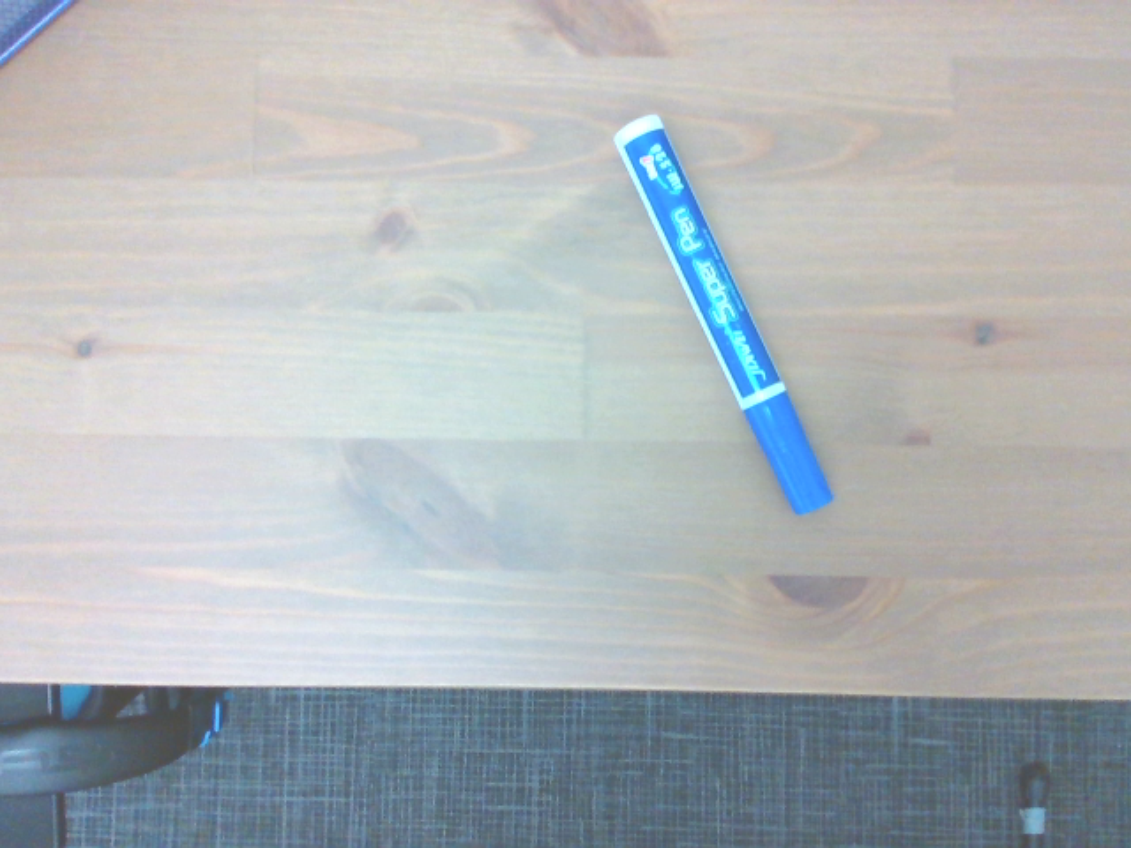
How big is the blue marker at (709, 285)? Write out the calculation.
Real span ≈ 14.3 cm
Edges: (634, 123), (813, 509)
Span in the image = √((813 - 634)² + (509 - 123)²) = 425 px
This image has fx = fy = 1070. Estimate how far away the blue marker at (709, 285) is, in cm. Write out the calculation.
Depth = focal length × real span / span in the image = 1070 × 14.3 / 425 = 36.0 cm
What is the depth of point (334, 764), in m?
1.045
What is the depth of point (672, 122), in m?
0.380
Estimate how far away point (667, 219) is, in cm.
36.1
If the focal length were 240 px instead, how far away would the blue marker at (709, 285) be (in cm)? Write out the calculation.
Depth = focal length × real span / span in the image = 240 × 14.3 / 425 = 8.1 cm
